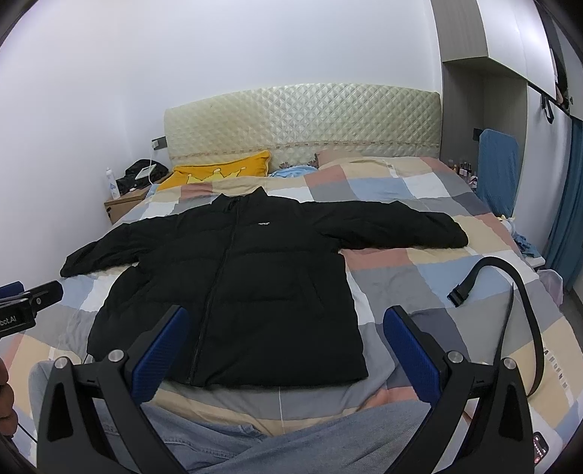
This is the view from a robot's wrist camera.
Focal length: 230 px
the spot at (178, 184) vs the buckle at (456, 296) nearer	The buckle at (456, 296).
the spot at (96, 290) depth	511 mm.
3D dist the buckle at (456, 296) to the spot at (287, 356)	399 mm.
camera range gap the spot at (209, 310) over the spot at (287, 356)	85 mm.
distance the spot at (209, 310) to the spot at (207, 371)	131 mm.
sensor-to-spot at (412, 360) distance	76 mm.
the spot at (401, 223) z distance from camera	602 mm.
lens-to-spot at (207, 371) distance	294 mm.
